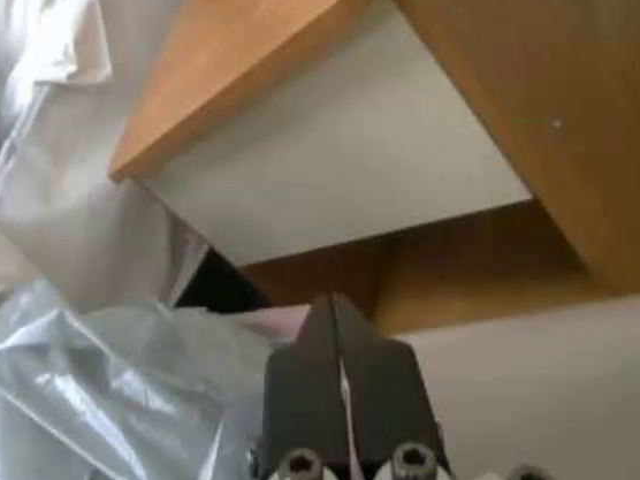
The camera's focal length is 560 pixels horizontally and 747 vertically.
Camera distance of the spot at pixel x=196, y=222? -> 0.58 m
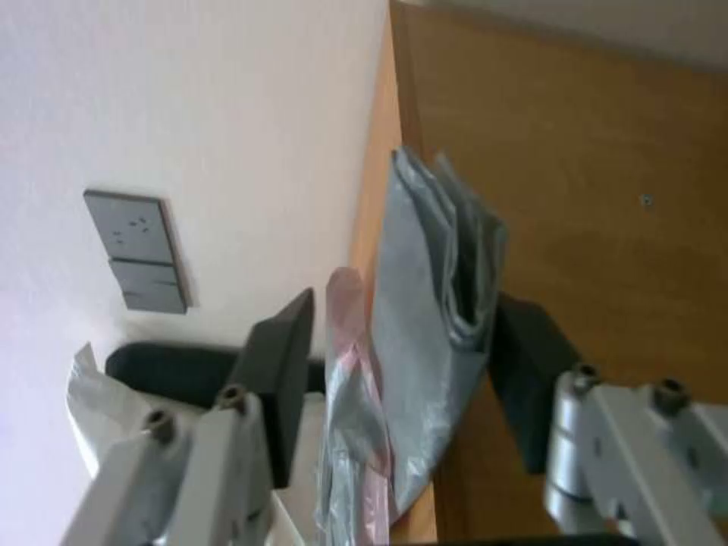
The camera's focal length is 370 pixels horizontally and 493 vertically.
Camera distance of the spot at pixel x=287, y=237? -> 0.47 m
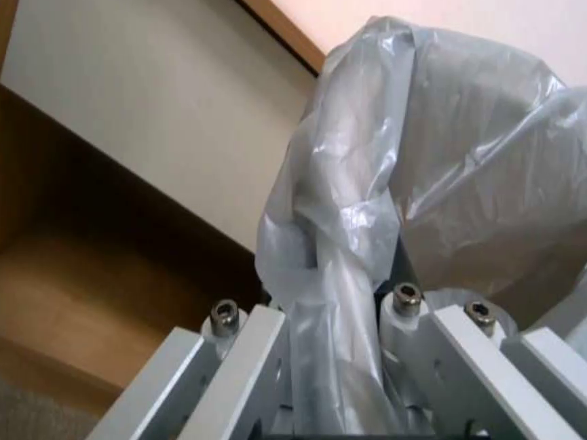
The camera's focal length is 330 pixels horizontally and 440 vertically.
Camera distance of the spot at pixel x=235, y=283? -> 0.65 m
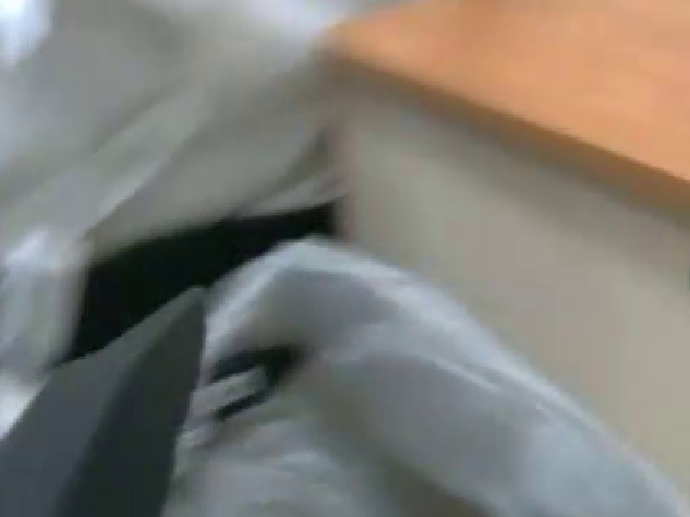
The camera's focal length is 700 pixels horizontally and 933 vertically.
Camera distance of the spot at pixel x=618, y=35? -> 0.54 m
